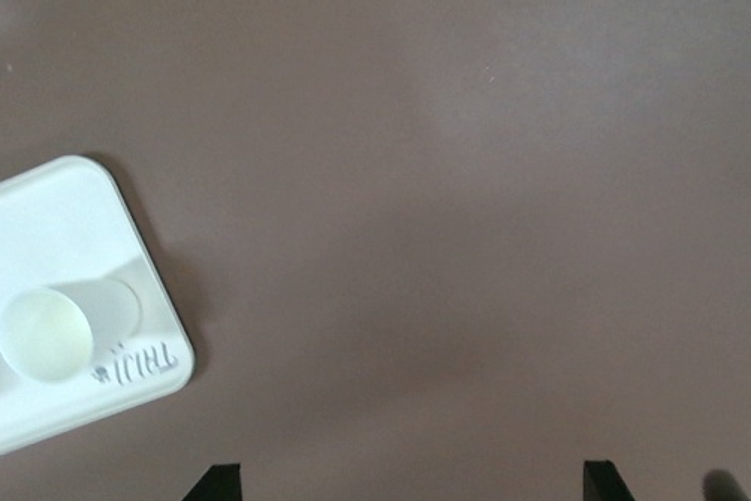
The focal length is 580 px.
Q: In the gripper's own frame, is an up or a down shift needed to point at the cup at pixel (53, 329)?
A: Down.
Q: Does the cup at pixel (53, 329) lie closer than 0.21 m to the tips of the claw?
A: No.
